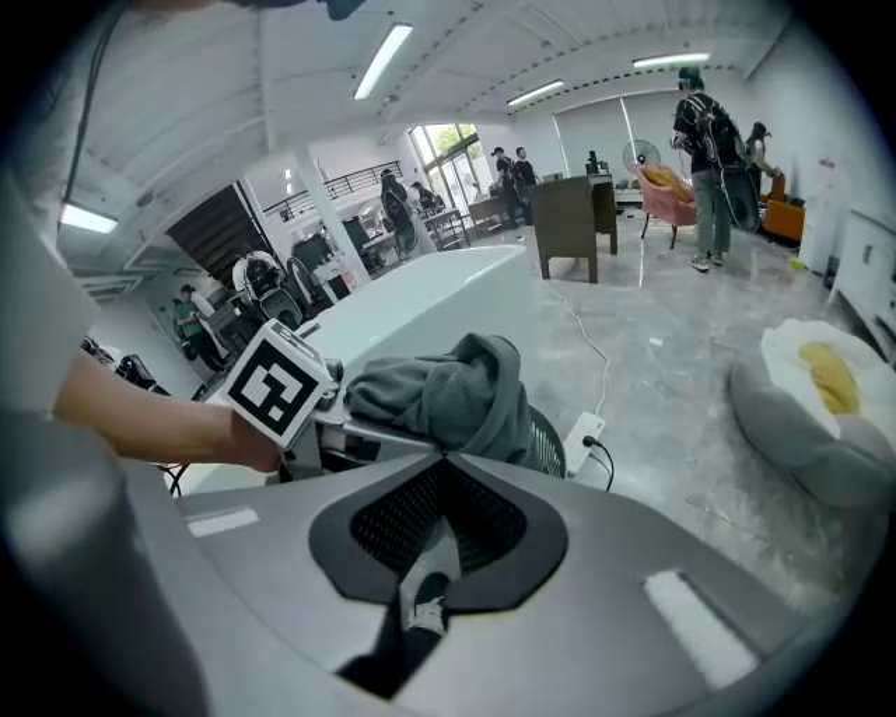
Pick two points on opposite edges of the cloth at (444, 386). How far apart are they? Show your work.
True size ≈ 16.6 cm
Edges: (364, 369), (528, 405)
Size in pixels = sqrt((528 - 364)^2 + (405 - 369)^2) = 168 px
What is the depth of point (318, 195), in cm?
233.8
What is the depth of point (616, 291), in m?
1.15
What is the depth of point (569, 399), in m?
0.75
